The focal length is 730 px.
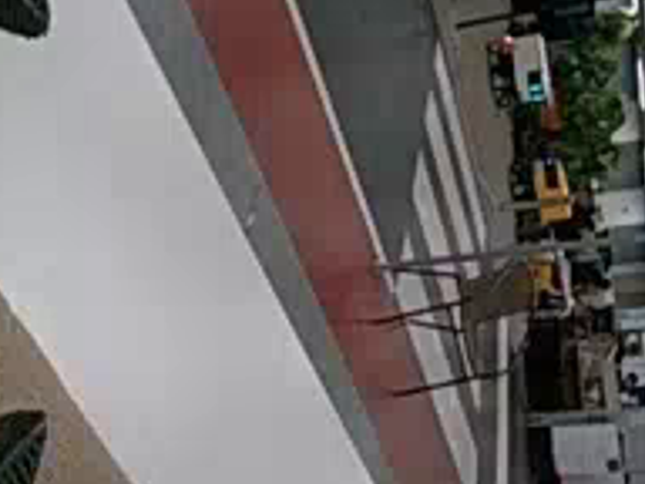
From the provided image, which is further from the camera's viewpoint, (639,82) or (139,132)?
(639,82)

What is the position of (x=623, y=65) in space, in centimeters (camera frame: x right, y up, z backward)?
(411.4, 241.4, -976.0)

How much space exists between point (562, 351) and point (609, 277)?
1.248 m

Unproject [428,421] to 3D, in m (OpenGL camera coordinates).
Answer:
(0.632, -1.069, -4.348)

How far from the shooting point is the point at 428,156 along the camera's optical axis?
530.0 centimetres

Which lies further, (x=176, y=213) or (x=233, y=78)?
(x=233, y=78)

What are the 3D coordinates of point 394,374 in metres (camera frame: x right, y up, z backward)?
(0.384, -0.700, -3.858)

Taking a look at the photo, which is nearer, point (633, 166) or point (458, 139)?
point (458, 139)

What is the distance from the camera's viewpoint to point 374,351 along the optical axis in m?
3.597

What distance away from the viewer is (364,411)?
3.349 m

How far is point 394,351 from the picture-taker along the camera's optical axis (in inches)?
153.98

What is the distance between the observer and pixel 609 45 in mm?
9784

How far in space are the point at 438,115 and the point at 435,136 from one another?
302 mm

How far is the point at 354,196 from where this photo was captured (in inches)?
142.20

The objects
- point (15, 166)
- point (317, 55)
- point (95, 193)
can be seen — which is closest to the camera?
point (15, 166)

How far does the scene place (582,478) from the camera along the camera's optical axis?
828.6cm

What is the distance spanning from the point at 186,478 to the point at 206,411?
0.157 feet

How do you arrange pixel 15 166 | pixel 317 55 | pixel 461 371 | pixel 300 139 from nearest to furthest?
pixel 15 166, pixel 300 139, pixel 317 55, pixel 461 371

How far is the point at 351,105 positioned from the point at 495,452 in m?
3.782

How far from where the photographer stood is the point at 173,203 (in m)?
0.488

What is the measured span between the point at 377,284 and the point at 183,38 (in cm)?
189.1

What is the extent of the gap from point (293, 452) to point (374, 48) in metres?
3.959

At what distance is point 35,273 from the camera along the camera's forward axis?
361 millimetres
